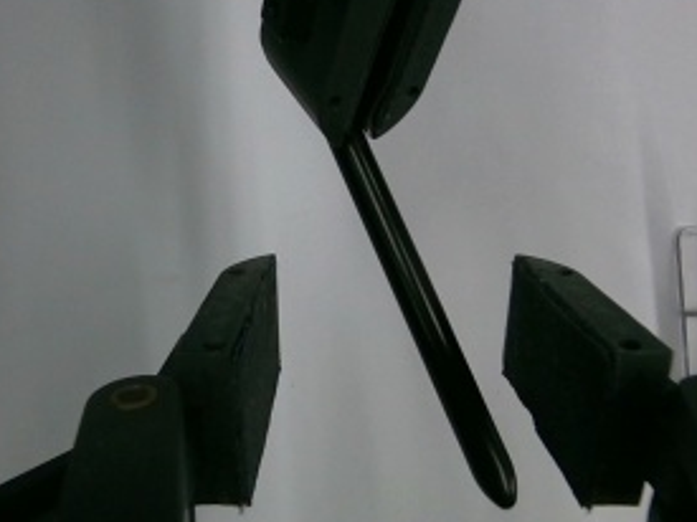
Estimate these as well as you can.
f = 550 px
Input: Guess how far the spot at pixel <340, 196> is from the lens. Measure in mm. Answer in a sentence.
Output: Its depth is about 200 mm.
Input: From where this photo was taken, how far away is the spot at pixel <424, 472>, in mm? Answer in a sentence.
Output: I'd say 203 mm.
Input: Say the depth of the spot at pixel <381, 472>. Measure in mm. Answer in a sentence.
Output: The spot at pixel <381, 472> sits about 196 mm away.
